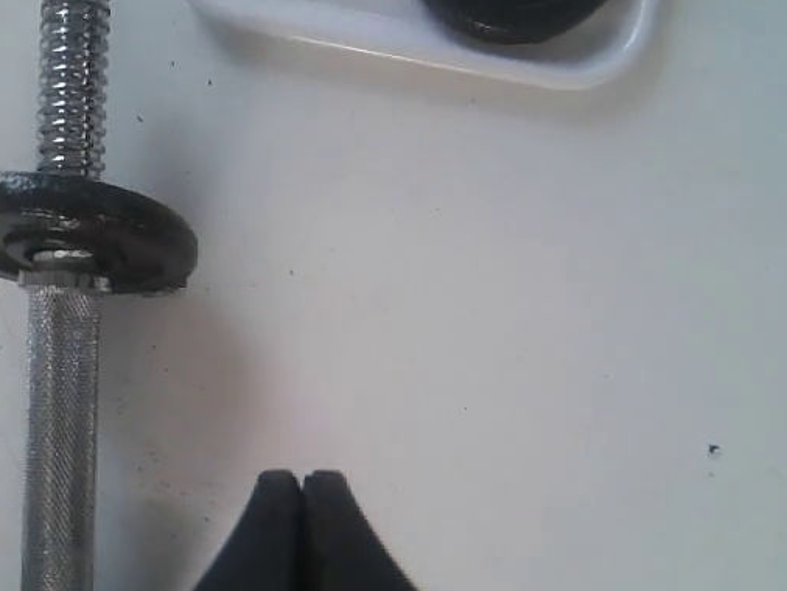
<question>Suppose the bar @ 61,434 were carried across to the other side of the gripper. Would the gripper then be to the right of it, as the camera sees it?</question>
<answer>no</answer>
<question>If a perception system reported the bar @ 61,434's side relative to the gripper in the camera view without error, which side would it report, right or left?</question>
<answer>left</answer>
